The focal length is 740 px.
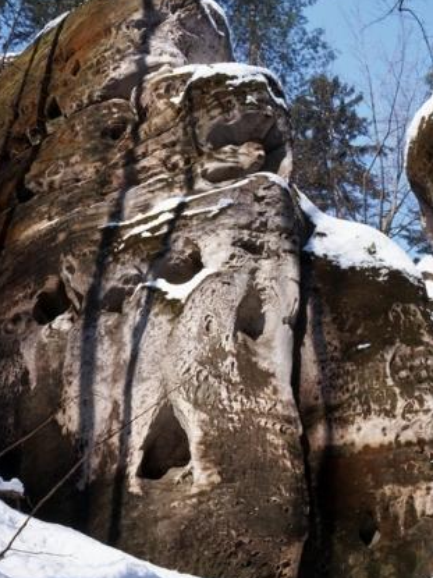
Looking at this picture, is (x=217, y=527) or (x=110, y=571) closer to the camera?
(x=110, y=571)

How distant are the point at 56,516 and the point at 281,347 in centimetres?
230

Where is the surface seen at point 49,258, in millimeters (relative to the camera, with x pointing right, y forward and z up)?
(-1673, 7480, 310)

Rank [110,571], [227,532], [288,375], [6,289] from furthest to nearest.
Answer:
1. [6,289]
2. [288,375]
3. [227,532]
4. [110,571]

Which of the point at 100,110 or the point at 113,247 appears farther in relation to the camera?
the point at 100,110

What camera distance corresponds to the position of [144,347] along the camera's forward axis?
6.45 metres

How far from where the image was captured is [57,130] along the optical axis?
9063mm

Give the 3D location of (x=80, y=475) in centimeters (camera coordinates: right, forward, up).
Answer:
(-108, 603, -148)

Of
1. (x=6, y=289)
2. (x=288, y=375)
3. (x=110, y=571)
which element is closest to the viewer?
(x=110, y=571)

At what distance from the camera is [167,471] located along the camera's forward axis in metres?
6.06

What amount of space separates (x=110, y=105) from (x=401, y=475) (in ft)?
17.3

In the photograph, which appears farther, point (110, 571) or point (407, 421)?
point (407, 421)

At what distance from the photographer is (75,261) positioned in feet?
23.7

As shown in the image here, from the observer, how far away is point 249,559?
211 inches

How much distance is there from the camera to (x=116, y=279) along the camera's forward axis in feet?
22.8

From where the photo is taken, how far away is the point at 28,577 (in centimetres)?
345

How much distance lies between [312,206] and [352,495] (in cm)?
380

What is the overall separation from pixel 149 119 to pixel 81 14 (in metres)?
2.55

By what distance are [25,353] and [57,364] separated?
0.46 metres

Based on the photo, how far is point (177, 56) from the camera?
30.4ft

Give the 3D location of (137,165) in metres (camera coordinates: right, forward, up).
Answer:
(-0.87, 8.10, 1.36)

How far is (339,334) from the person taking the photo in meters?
7.41

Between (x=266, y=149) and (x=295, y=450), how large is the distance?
3.63 meters
